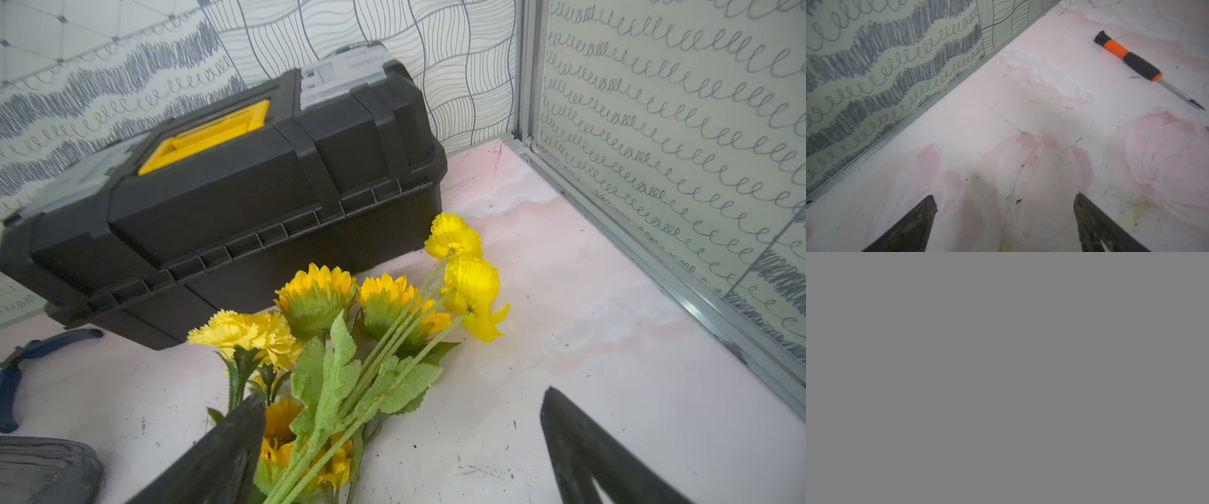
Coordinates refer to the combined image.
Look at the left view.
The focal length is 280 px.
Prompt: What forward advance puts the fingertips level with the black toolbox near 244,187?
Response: 17.7 centimetres.

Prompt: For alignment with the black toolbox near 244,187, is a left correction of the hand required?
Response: Yes.

